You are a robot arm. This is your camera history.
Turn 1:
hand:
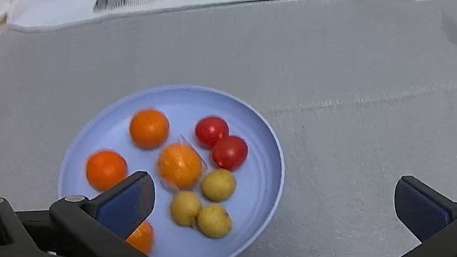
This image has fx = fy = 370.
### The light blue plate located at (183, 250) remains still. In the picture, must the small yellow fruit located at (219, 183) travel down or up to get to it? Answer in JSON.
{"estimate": "down"}

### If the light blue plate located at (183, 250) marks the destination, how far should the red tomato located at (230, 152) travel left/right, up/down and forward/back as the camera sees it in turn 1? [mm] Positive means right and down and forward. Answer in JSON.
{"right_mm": -34, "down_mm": 74, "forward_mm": -49}

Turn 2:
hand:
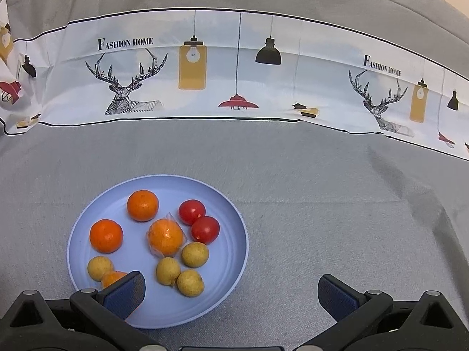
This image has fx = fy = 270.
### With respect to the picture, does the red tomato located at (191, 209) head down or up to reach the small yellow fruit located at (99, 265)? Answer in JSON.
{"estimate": "down"}

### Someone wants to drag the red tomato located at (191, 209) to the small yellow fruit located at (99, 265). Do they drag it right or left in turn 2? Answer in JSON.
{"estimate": "left"}

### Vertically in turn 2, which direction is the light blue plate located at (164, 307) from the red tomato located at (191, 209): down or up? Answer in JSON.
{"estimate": "down"}

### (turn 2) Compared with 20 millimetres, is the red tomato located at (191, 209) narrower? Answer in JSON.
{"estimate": false}

